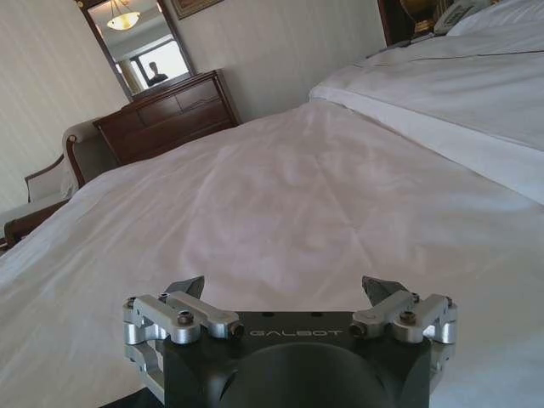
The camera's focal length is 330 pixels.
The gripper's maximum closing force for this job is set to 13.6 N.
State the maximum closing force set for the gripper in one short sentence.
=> The maximum closing force is 13.6 N.
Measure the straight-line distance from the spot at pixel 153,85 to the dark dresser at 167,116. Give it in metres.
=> About 0.55 m
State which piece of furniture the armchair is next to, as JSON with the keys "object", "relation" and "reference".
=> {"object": "armchair", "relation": "next to", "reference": "wooden dresser"}
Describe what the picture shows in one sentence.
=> A tilted view of a bedroom shows a bed with white linens, a wooden dresser, a mirror and an armchair, with a black and silver gripper in the foreground.
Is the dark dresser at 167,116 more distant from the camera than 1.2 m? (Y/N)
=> Y
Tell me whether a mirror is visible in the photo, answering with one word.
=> Yes
